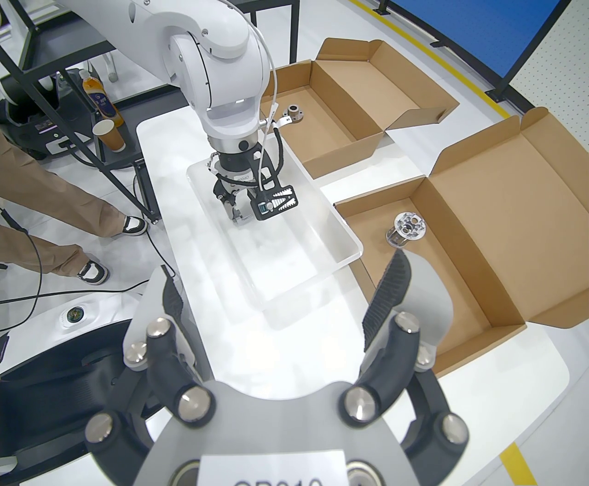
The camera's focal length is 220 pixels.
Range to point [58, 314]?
59.0 cm

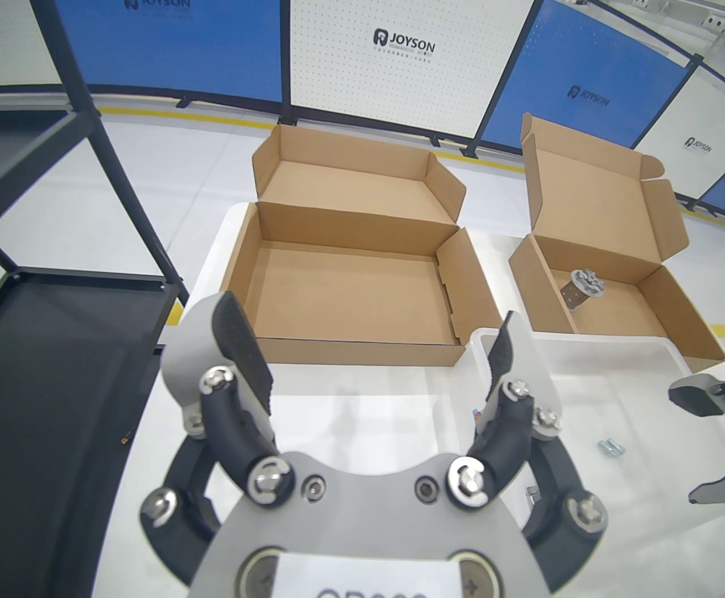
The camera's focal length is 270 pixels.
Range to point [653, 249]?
50.4 cm

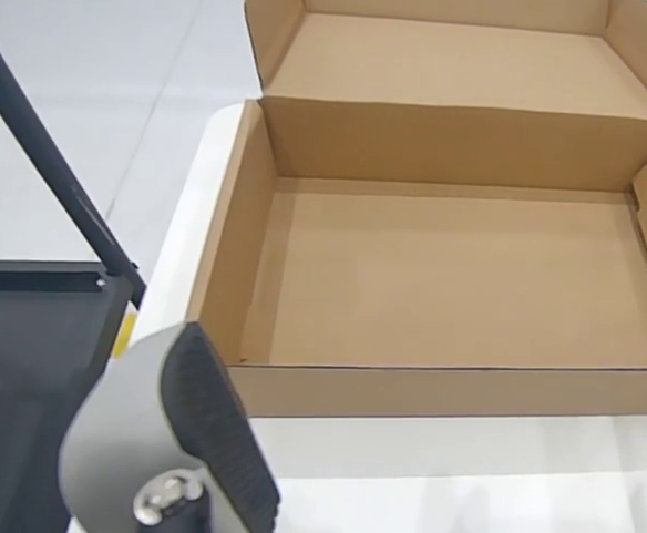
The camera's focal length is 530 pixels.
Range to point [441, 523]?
26.9 cm

